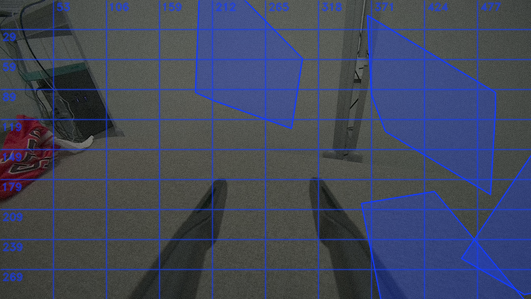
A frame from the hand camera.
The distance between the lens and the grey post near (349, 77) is 50.8 cm.
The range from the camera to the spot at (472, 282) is 14.8 cm.
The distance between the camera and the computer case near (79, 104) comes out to 143.5 cm.
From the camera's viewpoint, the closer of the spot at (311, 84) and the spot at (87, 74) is the spot at (311, 84).
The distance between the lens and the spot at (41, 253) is 20.3 cm.
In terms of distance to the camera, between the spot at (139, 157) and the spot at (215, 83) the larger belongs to the spot at (215, 83).
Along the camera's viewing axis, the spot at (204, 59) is 62.1 cm out.
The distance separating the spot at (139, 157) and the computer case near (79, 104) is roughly 158.3 cm.
